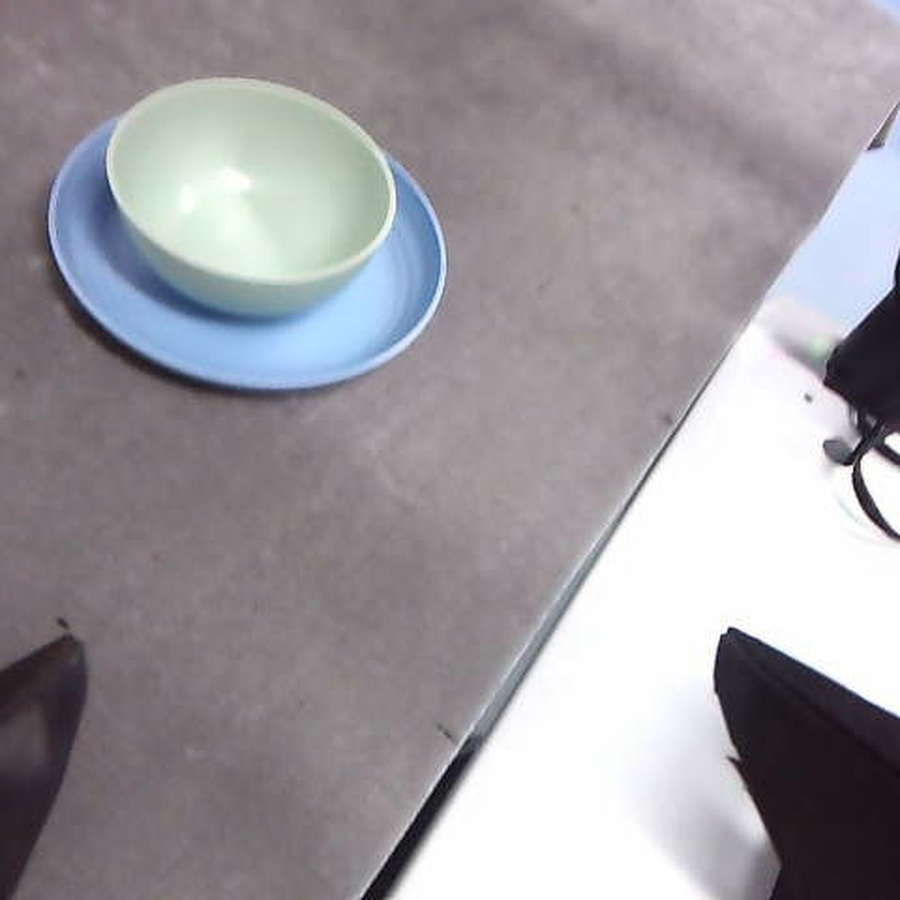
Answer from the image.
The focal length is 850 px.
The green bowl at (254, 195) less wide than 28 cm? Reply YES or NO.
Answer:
YES
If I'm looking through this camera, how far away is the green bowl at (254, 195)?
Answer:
It's roughly 18.5 in from the lens.
